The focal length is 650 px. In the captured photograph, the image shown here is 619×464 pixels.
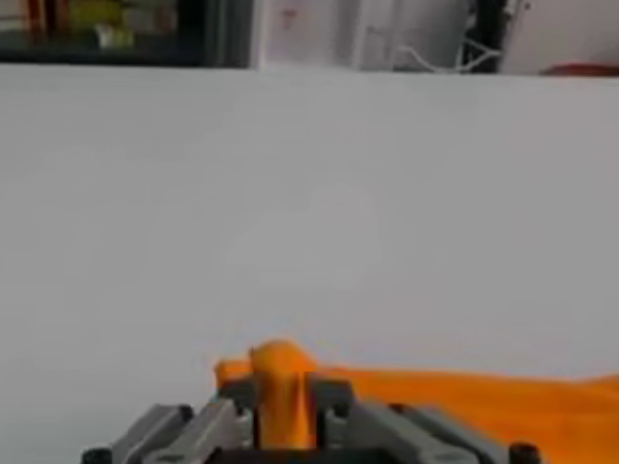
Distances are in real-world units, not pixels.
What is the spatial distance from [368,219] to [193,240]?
120 mm

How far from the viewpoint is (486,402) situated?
302mm

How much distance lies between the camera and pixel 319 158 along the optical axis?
1.642 ft

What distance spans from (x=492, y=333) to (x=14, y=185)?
310 mm

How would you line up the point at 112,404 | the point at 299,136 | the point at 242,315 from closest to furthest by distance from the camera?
the point at 112,404 → the point at 242,315 → the point at 299,136

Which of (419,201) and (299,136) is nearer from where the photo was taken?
(419,201)

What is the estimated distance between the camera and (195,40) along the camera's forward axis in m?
1.712

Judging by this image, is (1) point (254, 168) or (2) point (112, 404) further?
(1) point (254, 168)

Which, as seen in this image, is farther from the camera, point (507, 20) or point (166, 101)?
point (507, 20)

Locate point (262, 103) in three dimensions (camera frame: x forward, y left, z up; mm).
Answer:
(570, 43, 113)

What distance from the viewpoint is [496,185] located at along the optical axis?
502mm

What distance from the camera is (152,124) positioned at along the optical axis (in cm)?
50.9

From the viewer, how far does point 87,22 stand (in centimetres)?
164.5

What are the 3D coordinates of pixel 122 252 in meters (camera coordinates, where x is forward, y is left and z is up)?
(0.372, 0.110, -0.012)

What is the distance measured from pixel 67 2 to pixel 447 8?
1.103 m

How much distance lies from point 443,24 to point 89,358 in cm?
192.7

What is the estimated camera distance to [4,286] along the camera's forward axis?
333 millimetres

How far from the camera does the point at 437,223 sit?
44.5 centimetres

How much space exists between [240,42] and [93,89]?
1.104m

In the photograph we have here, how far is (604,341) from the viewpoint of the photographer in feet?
1.205

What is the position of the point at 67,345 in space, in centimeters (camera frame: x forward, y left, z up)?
(30.5, 11.8, -5.5)

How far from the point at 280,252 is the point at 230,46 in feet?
4.542

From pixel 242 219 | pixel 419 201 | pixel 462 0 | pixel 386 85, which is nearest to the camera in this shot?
pixel 242 219
